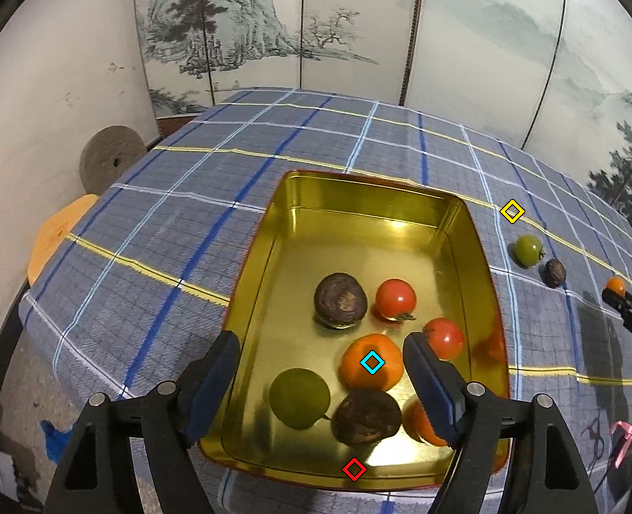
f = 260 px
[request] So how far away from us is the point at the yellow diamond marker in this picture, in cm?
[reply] Maybe 29.7cm.
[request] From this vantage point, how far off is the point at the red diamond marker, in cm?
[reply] Somewhere near 12.7cm.
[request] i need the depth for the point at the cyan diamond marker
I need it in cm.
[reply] It's about 14.5cm away.
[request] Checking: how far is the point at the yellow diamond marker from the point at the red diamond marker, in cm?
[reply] About 36.9cm, straight-line.
